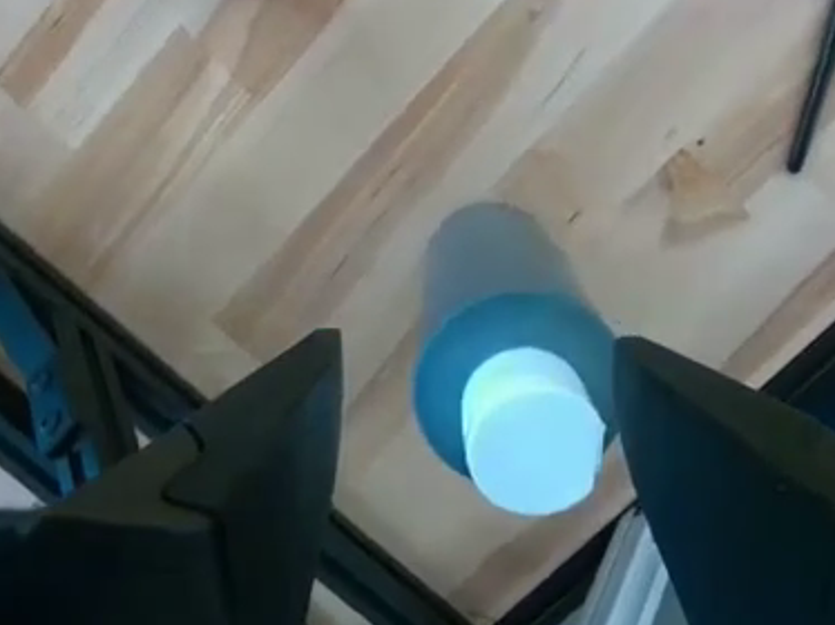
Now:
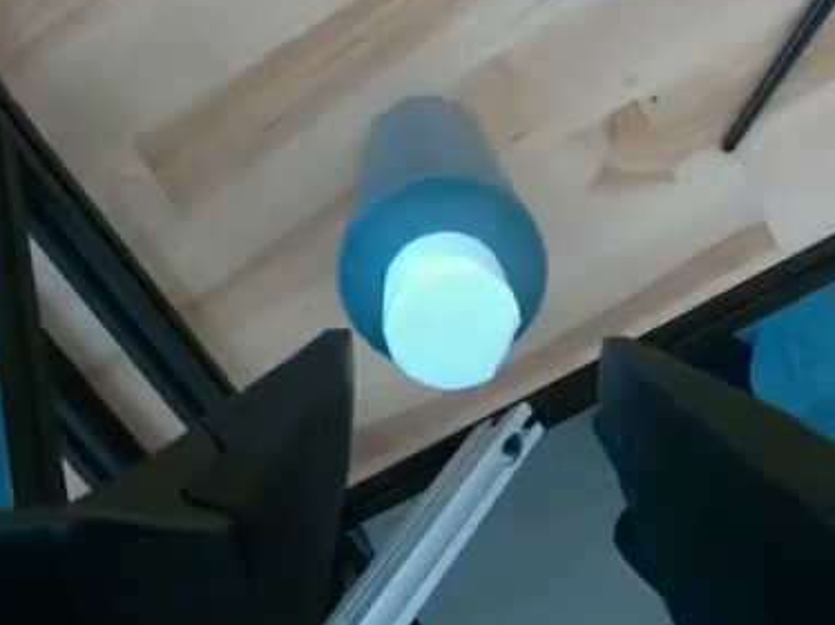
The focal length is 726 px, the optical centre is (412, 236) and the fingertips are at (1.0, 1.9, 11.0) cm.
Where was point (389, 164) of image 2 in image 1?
[448, 285]
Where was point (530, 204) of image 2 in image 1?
[596, 290]
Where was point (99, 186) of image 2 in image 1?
[190, 365]
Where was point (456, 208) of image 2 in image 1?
[516, 322]
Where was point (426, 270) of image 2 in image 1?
[497, 395]
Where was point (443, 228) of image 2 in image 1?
[507, 346]
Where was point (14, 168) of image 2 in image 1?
[111, 371]
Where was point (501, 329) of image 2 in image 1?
[588, 438]
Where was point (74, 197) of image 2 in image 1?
[172, 384]
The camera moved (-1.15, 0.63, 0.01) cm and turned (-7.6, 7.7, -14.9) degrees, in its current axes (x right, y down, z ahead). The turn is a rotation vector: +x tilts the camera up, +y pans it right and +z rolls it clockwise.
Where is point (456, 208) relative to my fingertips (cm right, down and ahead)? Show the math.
In image 1: (516, 322)
Lens distortion: small
Corrected for the turn = (516, 322) rotated by (7.6, -7.7, 14.9) degrees = (405, 237)
Shift in x = 405 - 456 = -51 px
Pixels from centre = 405 - 412 = -7 px
Depth = (focal length * move right - pixels from centre * move ahead) / shift = (726 * (-1.15) - (-7) * 0.01) / (-51) = (-834.9 - (-0.07)) / (-51) = -834.83 / (-51) = 16.4 cm
Right of the camera = (x - centre x) * depth / focal length = (456 - 412) * 16.4 / 726 = 1.0 cm
Down from the camera = (y - centre y) * depth / focal length = (208 - 236) * 16.4 / 726 = -0.6 cm
From the fingertips = (right, down, depth) - fingertips = (1.0, -0.6, 16.4) - (1.0, 1.9, 11.0) = (0.0, -2.5, 5.4) cm
Would closing now pinch that exact spot? no
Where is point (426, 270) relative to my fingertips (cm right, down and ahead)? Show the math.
In image 1: (497, 395)
Lens distortion: small
Corrected for the turn = (497, 395) rotated by (7.6, -7.7, 14.9) degrees = (369, 300)
Shift in x = 369 - 426 = -57 px
Pixels from centre = 369 - 412 = -43 px
Depth = (focal length * move right - pixels from centre * move ahead) / shift = (726 * (-1.15) - (-43) * 0.01) / (-57) = (-834.9 - (-0.43)) / (-57) = -834.47 / (-57) = 14.6 cm
Right of the camera = (x - centre x) * depth / focal length = (426 - 412) * 14.6 / 726 = 0.3 cm
Down from the camera = (y - centre y) * depth / focal length = (270 - 236) * 14.6 / 726 = 0.7 cm
From the fingertips = (right, down, depth) - fingertips = (0.3, 0.7, 14.6) - (1.0, 1.9, 11.0) = (-0.7, -1.2, 3.6) cm
Would closing now pinch that exact spot? no
